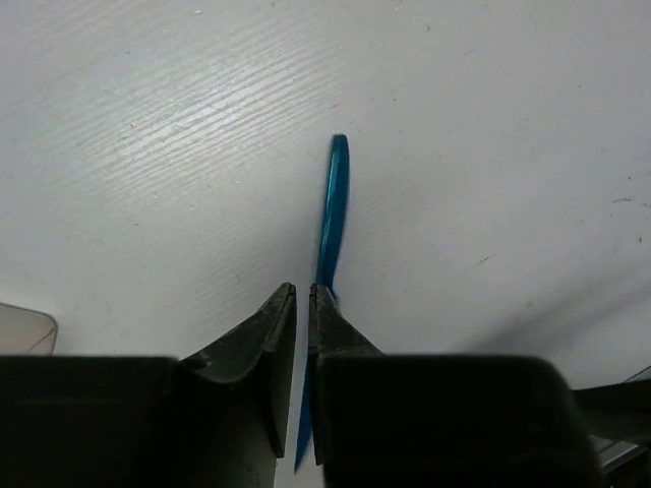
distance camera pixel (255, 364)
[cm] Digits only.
7.5
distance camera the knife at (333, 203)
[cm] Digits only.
25.7
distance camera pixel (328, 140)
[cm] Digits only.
25.2
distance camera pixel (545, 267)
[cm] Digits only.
29.2
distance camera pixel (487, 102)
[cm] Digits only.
26.3
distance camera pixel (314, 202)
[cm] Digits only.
25.8
